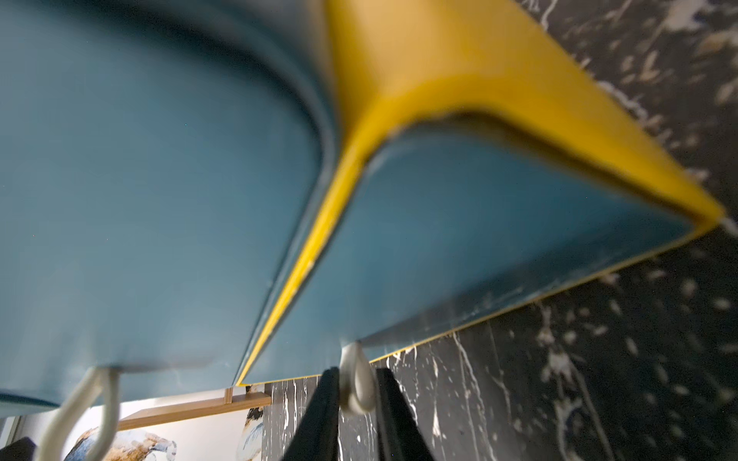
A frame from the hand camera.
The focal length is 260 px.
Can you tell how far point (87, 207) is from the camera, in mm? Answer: 33
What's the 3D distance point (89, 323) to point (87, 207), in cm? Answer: 2.9
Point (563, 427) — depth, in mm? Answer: 70
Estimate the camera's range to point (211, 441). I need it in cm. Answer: 55.3
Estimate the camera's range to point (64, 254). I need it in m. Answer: 0.037
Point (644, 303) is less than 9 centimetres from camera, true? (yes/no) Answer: Yes.
